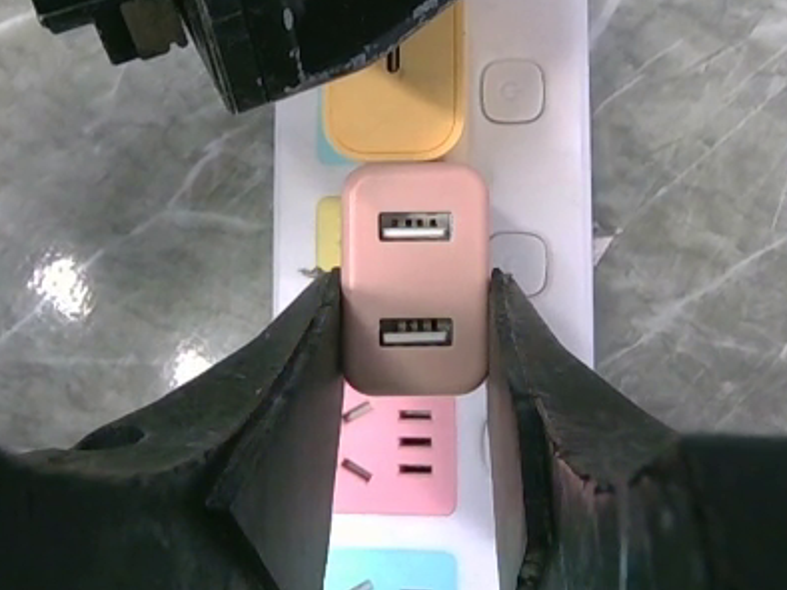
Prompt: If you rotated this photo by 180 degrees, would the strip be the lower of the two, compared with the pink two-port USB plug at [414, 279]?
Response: Yes

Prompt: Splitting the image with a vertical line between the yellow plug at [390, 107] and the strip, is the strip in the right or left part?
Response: Right

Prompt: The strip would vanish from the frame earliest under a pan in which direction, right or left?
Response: Left

